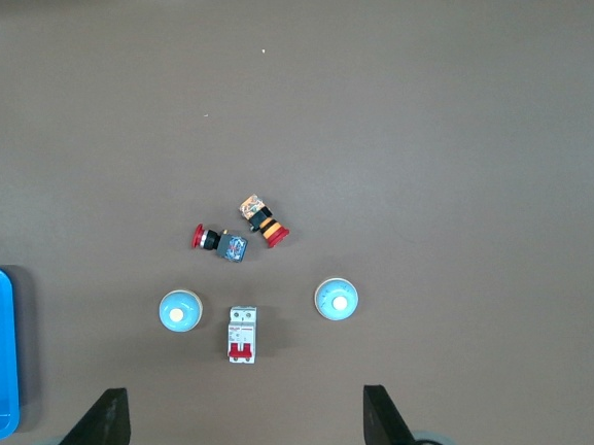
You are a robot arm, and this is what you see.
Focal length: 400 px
**Question:** I'm about to grab the white circuit breaker seen at (243, 314). How wide is it?
(A) 16.3 cm
(B) 5.9 cm
(C) 9.8 cm
(D) 3.5 cm
**Answer:** (D) 3.5 cm

**Question:** how long is the white circuit breaker seen at (243, 314) actually, not in the image
(A) 7.7 cm
(B) 4.3 cm
**Answer:** (A) 7.7 cm

